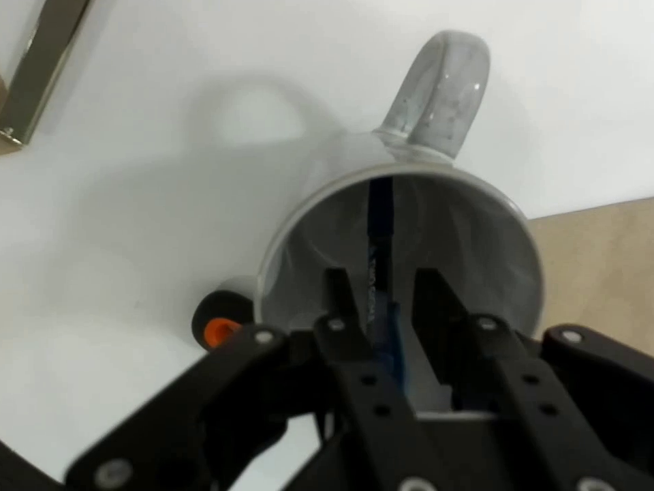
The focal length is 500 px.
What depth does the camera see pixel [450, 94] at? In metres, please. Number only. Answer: 0.152
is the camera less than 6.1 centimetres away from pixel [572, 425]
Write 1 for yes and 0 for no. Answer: 0
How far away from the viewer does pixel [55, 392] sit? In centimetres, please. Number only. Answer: 29.0
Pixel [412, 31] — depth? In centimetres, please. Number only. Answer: 24.7
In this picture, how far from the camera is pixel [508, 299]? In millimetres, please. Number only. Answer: 172
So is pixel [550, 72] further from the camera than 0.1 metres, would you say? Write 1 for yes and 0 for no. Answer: 1
